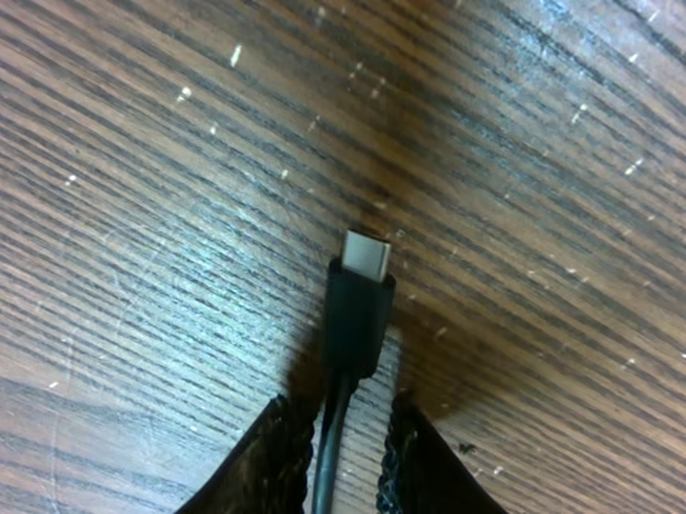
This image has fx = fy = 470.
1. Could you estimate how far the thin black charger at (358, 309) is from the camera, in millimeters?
Maybe 85 millimeters.
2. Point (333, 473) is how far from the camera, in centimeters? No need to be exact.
It's 11 centimeters away.
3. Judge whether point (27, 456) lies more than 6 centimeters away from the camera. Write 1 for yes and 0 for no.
1
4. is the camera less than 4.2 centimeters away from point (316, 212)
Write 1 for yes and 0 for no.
0
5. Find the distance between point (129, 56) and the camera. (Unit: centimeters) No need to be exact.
It's roughly 7 centimeters from the lens.
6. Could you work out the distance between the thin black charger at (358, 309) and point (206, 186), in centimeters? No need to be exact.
Around 3 centimeters.
